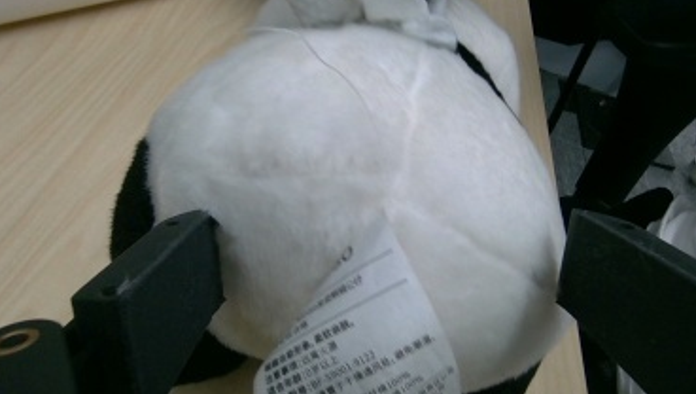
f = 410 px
Which object lies further away from the lens, the spot at [509, 358] or the spot at [25, 97]?
1) the spot at [25, 97]
2) the spot at [509, 358]
1) the spot at [25, 97]
Guess how far the spot at [44, 260] is from the lens.
1) 3.0in
2) 4.8in
3) 1.9in
4) 7.7in
4) 7.7in
Estimate how far from the lens the spot at [538, 82] is.
1) 6.7in
2) 3.5in
3) 13.1in
4) 25.7in
3) 13.1in
